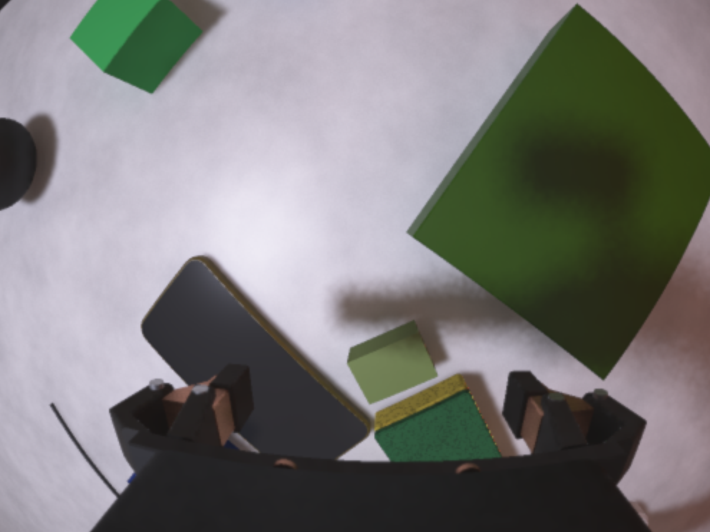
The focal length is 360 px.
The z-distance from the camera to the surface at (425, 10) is 16.7cm.
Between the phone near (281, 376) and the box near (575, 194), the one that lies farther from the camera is the phone.
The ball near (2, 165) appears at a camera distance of 15.0cm.
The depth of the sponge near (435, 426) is 17.4cm.
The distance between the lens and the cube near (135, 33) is 13.5cm.
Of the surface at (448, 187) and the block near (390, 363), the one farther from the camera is the block near (390, 363).
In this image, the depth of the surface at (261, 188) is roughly 18.9cm.
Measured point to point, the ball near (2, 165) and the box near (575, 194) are 33.0cm apart.
